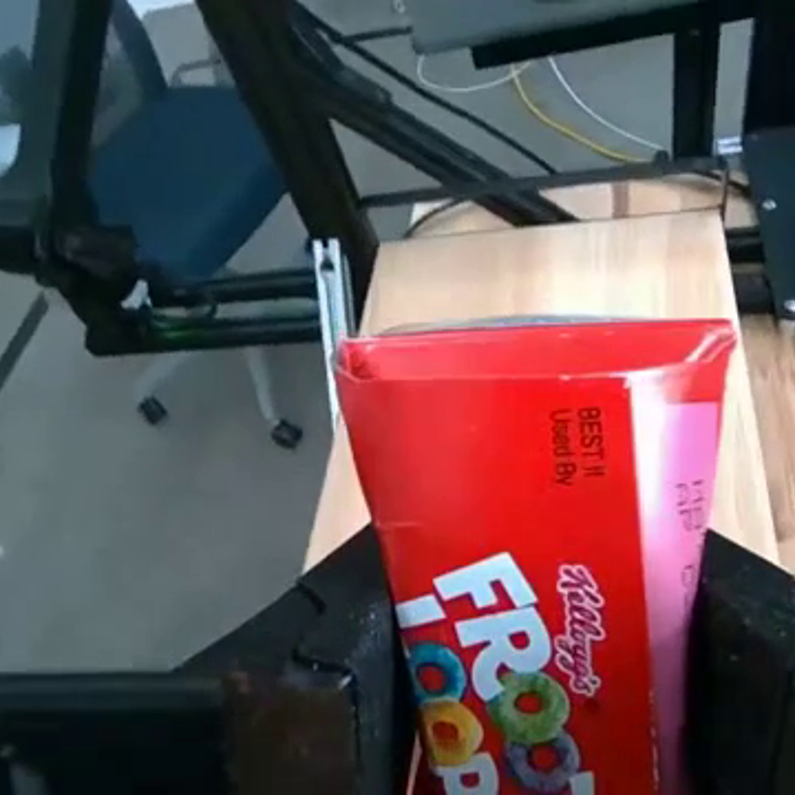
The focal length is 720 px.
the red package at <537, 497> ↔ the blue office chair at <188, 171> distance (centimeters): 140.0
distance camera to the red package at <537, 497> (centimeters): 7.1
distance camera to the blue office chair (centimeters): 130.2
